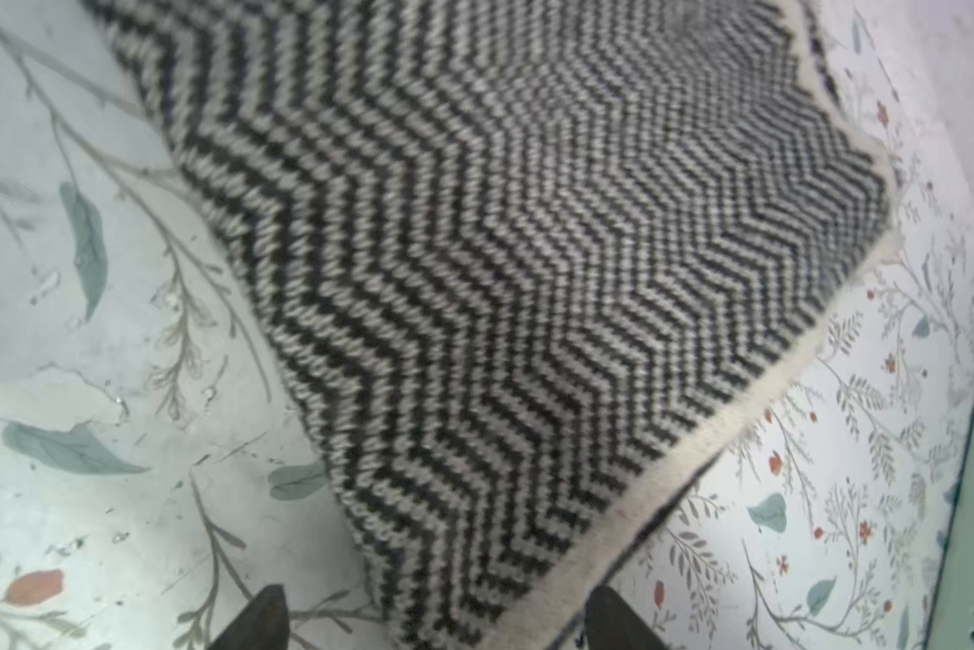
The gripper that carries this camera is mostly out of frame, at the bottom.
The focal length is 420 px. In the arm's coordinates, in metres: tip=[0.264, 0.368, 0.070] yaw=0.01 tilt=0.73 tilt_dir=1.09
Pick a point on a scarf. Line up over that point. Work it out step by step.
Scarf: pixel (526, 263)
Going straight down, the gripper lands at: (387, 565)
Gap right in the picture ≈ 0.047 m
Gap up in the picture ≈ 0.098 m
Picture right, in the arm's axes = (cos(yaw), sin(yaw)) = (cos(0.01), sin(0.01)) = (1.000, 0.010)
Picture up, in the arm's axes = (-sin(yaw), cos(yaw)) = (-0.010, 1.000)
Move = gap right × picture right + gap up × picture up = 0.047 × (1.000, 0.010) + 0.098 × (-0.010, 1.000) = (0.046, 0.098) m
Target = tip + move = (0.264, 0.368) + (0.046, 0.098) = (0.310, 0.466) m
Distance to move = √(0.046² + 0.098²) = 0.108 m
Lined up to begin with (within 0.02 m)? 0.108 ≥ 0.02, so no
